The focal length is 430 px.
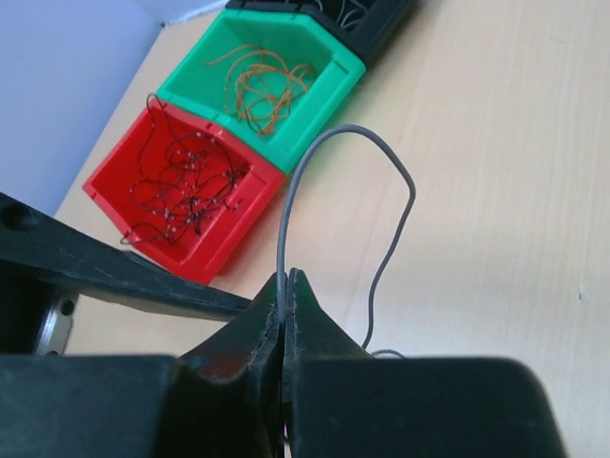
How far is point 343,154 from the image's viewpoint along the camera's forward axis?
14.76 inches

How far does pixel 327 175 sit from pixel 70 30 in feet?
1.78

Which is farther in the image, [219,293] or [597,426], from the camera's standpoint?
[597,426]

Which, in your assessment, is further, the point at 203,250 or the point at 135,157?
the point at 135,157

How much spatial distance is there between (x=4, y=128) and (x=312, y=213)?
0.51 metres

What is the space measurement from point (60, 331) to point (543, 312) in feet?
0.80

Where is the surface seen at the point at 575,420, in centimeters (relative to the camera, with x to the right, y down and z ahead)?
(13.5, 9.5, 21.1)

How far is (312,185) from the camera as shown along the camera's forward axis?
377 millimetres

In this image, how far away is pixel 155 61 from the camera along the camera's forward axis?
0.69 m

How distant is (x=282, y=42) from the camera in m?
0.41

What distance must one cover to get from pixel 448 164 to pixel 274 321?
0.26 m

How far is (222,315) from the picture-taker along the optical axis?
0.14 m

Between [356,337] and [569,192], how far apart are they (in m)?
0.16

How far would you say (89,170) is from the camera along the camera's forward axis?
0.63 meters

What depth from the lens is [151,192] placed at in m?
0.46

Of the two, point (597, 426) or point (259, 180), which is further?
point (259, 180)

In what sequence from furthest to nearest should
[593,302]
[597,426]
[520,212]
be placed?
1. [520,212]
2. [593,302]
3. [597,426]

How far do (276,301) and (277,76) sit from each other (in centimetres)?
40.2

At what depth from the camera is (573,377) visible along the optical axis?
219mm

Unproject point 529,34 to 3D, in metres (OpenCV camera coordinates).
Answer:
(0.176, -0.153, 0.331)

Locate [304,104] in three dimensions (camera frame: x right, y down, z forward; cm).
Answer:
(-0.1, -10.6, 36.4)

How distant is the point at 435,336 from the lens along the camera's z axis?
26.4 cm

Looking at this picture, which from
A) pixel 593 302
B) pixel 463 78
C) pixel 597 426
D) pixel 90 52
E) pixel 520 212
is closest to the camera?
pixel 597 426
